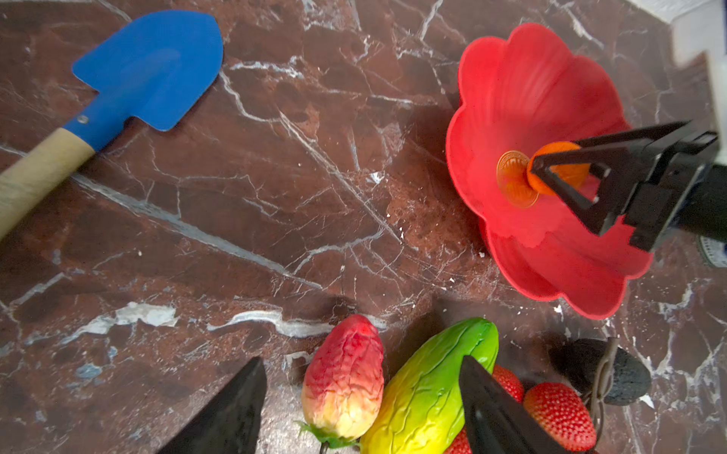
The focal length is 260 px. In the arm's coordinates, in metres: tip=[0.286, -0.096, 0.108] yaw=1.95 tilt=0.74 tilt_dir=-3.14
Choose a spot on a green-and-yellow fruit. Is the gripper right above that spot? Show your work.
Green-and-yellow fruit: at (420, 421)
Going straight down, the gripper lands at: (315, 329)
Offset right in the picture: about 0.060 m
Offset up in the picture: about -0.049 m
Picture right, in the arm's axes = (cos(yaw), sin(yaw)) = (cos(1.95), sin(1.95)) = (-0.370, 0.929)
Picture up, in the arm's axes = (-sin(yaw), cos(yaw)) = (-0.929, -0.370)
Move = offset right * picture right + offset up * picture up = 0.060 * (-0.370, 0.929) + (-0.049) * (-0.929, -0.370) = (0.023, 0.074) m
Goal = tip + move = (0.286, -0.096) + (0.023, 0.074) = (0.309, -0.022) m
Length of the move = sqrt(0.023^2 + 0.074^2) = 0.077 m
Lined up (within 0.02 m)? 0.077 >= 0.02, so no
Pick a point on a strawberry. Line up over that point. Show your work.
Strawberry: at (554, 405)
Going straight down, the gripper lands at: (315, 329)
Offset right in the picture: about 0.156 m
Offset up in the picture: about -0.047 m
Picture right, in the arm's axes = (cos(yaw), sin(yaw)) = (cos(1.95), sin(1.95)) = (-0.370, 0.929)
Picture up, in the arm's axes = (-sin(yaw), cos(yaw)) = (-0.929, -0.370)
Move = offset right * picture right + offset up * picture up = 0.156 * (-0.370, 0.929) + (-0.047) * (-0.929, -0.370) = (-0.014, 0.162) m
Goal = tip + move = (0.286, -0.096) + (-0.014, 0.162) = (0.272, 0.066) m
Length of the move = sqrt((-0.014)^2 + 0.162^2) = 0.163 m
Already lined up (within 0.02 m)? 0.163 >= 0.02, so no
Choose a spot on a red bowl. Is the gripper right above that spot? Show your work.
Red bowl: at (539, 95)
Going straight down, the gripper lands at: (315, 329)
Offset right in the picture: about 0.231 m
Offset up in the picture: about 0.217 m
Picture right, in the arm's axes = (cos(yaw), sin(yaw)) = (cos(1.95), sin(1.95)) = (-0.370, 0.929)
Picture up, in the arm's axes = (-sin(yaw), cos(yaw)) = (-0.929, -0.370)
Move = offset right * picture right + offset up * picture up = 0.231 * (-0.370, 0.929) + 0.217 * (-0.929, -0.370) = (-0.287, 0.134) m
Goal = tip + move = (0.286, -0.096) + (-0.287, 0.134) = (-0.001, 0.038) m
Length of the move = sqrt((-0.287)^2 + 0.134^2) = 0.317 m
Lined up (within 0.02 m)? 0.317 >= 0.02, so no
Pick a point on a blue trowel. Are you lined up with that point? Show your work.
Blue trowel: at (152, 68)
Going straight down, the gripper lands at: (315, 329)
Offset right in the picture: about -0.119 m
Offset up in the picture: about 0.166 m
Picture right, in the arm's axes = (cos(yaw), sin(yaw)) = (cos(1.95), sin(1.95)) = (-0.370, 0.929)
Picture up, in the arm's axes = (-sin(yaw), cos(yaw)) = (-0.929, -0.370)
Move = offset right * picture right + offset up * picture up = -0.119 * (-0.370, 0.929) + 0.166 * (-0.929, -0.370) = (-0.110, -0.172) m
Goal = tip + move = (0.286, -0.096) + (-0.110, -0.172) = (0.176, -0.268) m
Length of the move = sqrt((-0.110)^2 + (-0.172)^2) = 0.204 m
Lined up (within 0.02 m)? 0.204 >= 0.02, so no
